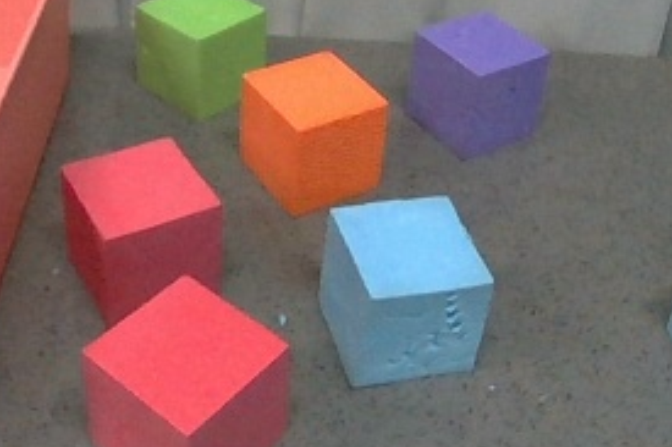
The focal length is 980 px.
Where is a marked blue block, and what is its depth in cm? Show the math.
Location: (404, 284)
Endpoints: (392, 202), (419, 378)
Size in the image = sqrt((419 - 392)^2 + (378 - 202)^2) = 178 px
Actual size ≈ 8.3 cm
Distance from the camera = focal length * actual size / size in the image = 980 * 8.3 / 178 = 45.7 cm
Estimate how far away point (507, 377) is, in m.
0.46
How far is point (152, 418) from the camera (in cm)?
36.7
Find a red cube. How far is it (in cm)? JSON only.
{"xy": [191, 377], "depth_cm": 37.6}
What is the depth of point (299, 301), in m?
0.50
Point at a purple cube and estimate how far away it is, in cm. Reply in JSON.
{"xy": [480, 76], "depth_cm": 57.7}
